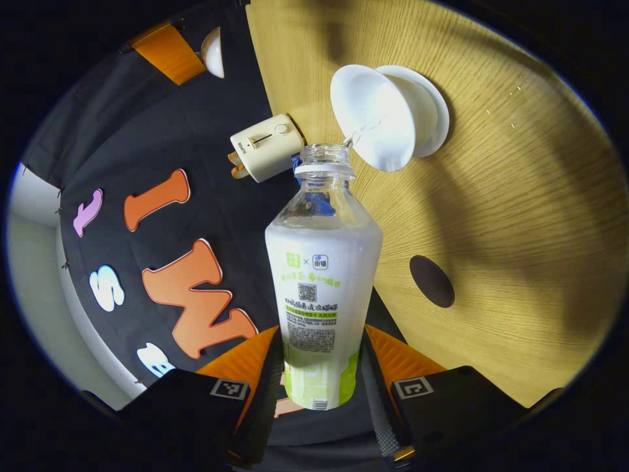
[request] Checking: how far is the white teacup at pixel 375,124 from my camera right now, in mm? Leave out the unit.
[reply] 116
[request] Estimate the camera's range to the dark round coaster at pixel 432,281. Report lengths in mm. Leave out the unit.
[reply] 254
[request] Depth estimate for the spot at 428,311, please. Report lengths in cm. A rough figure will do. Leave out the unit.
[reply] 32
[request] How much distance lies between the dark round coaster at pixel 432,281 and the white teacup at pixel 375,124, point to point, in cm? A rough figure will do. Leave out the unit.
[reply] 24
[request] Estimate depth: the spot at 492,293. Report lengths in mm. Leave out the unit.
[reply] 140
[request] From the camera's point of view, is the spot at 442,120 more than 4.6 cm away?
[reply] yes
